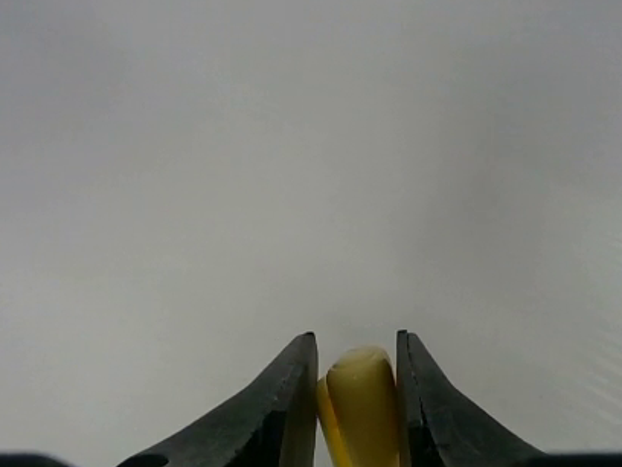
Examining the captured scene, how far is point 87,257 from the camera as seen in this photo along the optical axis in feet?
0.88

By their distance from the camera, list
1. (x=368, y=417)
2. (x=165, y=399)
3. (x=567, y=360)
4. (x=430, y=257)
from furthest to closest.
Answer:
1. (x=165, y=399)
2. (x=430, y=257)
3. (x=567, y=360)
4. (x=368, y=417)

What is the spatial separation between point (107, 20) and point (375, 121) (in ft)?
0.46

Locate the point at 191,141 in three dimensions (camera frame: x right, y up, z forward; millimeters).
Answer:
(-48, 37, 254)

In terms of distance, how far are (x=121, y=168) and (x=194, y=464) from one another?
211mm

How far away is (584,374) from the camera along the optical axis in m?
0.18

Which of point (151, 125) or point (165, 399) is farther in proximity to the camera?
point (151, 125)

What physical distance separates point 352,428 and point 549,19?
0.506 feet

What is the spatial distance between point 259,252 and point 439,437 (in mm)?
157

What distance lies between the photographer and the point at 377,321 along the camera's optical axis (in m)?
0.21

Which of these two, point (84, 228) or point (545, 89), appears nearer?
point (545, 89)

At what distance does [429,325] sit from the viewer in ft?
0.66

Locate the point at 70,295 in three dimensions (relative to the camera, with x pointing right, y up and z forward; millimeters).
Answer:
(-102, -27, 268)

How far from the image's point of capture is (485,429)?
3.30 inches

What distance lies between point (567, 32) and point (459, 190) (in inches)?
2.49

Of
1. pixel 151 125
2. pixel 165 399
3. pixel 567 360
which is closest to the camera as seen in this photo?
pixel 567 360

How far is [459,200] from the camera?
0.20m

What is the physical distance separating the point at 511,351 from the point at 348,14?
0.453ft

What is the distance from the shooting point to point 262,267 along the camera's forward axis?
231 mm

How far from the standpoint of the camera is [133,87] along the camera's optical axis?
0.27 metres

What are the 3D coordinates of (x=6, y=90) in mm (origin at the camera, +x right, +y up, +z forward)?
(-141, 66, 302)

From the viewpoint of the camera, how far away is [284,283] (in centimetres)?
22.6

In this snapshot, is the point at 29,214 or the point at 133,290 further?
the point at 29,214
